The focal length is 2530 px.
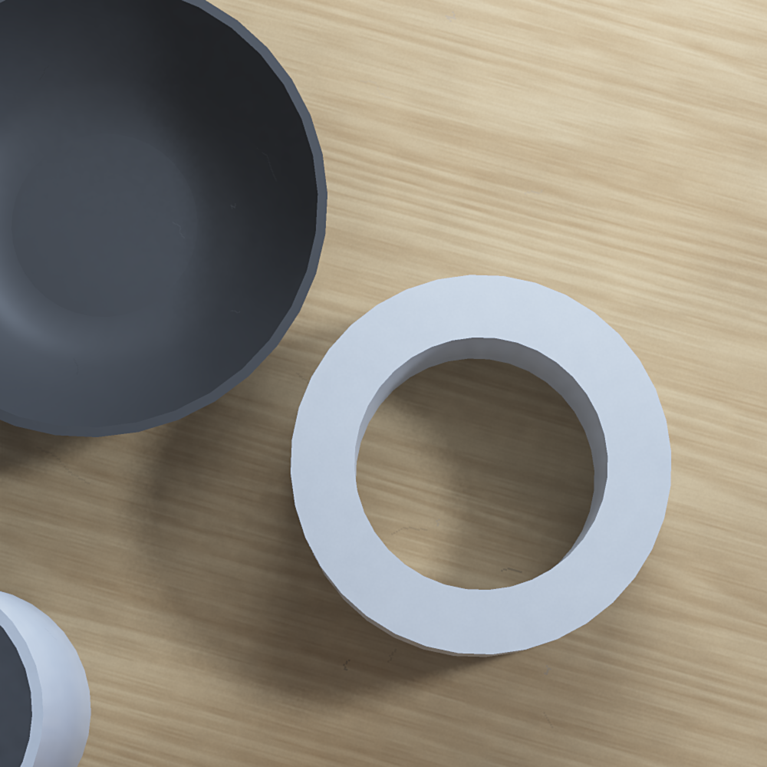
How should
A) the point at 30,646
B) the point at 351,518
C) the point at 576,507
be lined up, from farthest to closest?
the point at 576,507
the point at 351,518
the point at 30,646

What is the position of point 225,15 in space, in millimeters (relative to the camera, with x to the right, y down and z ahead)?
(-49, -114, 782)

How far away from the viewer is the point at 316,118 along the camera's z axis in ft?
2.691

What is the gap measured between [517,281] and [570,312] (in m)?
0.018

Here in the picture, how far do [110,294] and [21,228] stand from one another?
36mm

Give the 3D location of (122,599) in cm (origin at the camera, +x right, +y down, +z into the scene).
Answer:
(-8.3, 6.8, 80.1)

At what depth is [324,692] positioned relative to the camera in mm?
798

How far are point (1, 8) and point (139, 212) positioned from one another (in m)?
0.079

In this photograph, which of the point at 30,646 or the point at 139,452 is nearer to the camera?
the point at 30,646

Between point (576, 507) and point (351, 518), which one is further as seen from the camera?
point (576, 507)

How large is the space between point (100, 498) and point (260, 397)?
0.197 ft

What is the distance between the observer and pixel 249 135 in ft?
2.633

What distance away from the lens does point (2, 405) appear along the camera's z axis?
0.771 m

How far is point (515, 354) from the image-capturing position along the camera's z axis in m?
0.787

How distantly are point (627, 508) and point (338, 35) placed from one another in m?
0.186

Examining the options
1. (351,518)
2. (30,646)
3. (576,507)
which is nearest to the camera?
(30,646)

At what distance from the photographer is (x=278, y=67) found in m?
0.780

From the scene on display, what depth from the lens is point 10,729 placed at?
79.2 cm

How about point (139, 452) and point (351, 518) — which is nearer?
point (351, 518)

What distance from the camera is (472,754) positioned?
2.609 feet

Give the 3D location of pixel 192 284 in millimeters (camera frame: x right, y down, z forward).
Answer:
(-61, -32, 809)

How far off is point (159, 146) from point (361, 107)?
0.066 meters

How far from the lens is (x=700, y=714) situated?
0.797 metres
